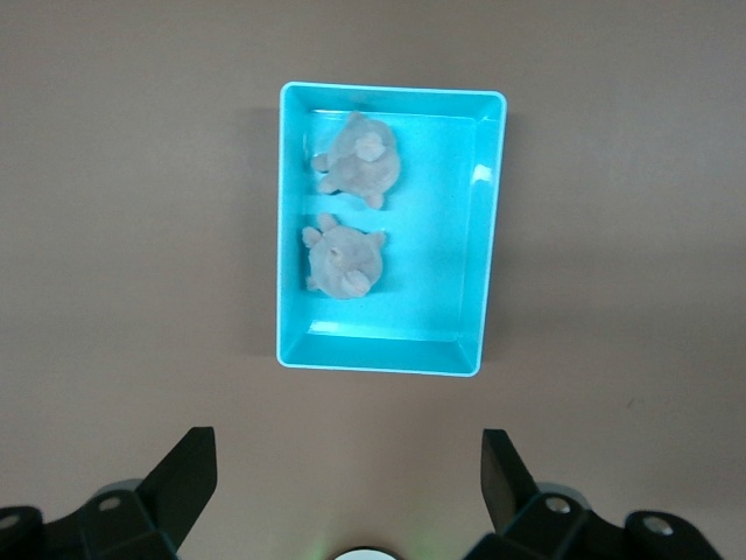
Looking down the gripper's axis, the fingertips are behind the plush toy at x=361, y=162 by 360 mm.
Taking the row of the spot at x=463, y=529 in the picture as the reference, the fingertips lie above it.
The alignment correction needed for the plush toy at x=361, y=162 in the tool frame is 7 mm to the left and 169 mm up.
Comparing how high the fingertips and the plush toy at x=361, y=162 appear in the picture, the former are lower.
